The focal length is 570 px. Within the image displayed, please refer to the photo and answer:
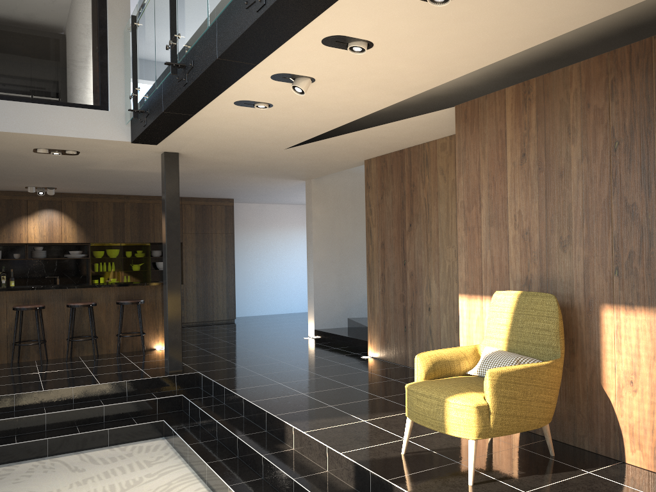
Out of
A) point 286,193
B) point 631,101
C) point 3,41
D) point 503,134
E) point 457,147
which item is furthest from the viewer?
point 3,41

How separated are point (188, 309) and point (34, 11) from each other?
814 inches

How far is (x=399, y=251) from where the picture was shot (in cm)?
713

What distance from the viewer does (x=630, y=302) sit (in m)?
3.64

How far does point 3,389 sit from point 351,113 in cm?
477

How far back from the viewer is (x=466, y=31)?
11.0 ft

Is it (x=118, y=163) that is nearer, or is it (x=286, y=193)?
(x=118, y=163)

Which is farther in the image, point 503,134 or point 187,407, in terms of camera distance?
point 187,407

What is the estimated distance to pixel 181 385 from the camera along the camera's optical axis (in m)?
6.81

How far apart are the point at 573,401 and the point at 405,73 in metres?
2.63

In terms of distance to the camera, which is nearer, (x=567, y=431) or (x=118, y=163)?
(x=567, y=431)

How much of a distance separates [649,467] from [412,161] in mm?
4260

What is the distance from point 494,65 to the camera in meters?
4.93

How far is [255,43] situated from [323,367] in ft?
14.9

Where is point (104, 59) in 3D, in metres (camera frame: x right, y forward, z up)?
(-2.46, 6.25, 2.13)

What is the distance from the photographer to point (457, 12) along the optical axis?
3.10 metres

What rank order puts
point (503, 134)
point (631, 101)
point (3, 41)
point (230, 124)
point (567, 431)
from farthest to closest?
point (3, 41)
point (230, 124)
point (503, 134)
point (567, 431)
point (631, 101)

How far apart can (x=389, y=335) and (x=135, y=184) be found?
5348mm

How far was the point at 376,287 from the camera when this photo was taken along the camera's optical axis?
299 inches

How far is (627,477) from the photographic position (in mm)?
3449

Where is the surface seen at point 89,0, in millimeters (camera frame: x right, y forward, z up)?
(-9137, 21750, 9680)

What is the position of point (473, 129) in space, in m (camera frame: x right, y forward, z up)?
(1.24, 4.84, 1.06)

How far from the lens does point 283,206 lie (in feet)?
46.0
